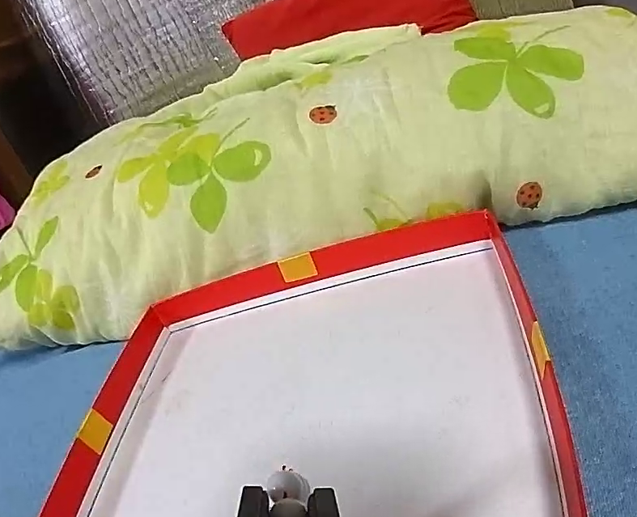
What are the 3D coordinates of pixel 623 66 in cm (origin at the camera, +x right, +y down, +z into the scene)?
(21.6, -15.0, 29.1)

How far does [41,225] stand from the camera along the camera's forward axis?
435 mm

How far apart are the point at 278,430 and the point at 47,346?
0.362 metres

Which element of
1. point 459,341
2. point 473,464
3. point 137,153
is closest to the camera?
point 473,464

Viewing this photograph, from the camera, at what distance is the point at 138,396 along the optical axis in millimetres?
326

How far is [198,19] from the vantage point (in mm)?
865

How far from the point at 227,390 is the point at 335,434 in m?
0.089

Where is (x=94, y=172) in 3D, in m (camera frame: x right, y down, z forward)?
(-0.217, -0.094, 0.455)

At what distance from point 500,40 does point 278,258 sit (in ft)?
0.770

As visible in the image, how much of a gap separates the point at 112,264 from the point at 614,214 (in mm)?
383

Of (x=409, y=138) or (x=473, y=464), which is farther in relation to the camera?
(x=409, y=138)

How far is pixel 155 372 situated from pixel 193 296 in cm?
6.6

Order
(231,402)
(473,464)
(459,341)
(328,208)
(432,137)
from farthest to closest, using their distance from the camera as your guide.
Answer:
(328,208) > (432,137) > (231,402) > (459,341) > (473,464)

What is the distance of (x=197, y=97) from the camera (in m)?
0.674

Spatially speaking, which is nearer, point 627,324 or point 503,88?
point 627,324

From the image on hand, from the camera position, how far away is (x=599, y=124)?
0.286m

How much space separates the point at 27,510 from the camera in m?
0.269

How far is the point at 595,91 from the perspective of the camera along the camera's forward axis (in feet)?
0.947

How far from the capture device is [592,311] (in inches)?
9.76

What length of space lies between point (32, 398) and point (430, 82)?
0.429 metres

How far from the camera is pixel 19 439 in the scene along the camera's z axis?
349 millimetres

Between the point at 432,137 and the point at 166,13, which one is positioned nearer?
the point at 432,137

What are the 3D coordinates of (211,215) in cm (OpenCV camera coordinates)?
(-7.7, -3.3, 35.7)
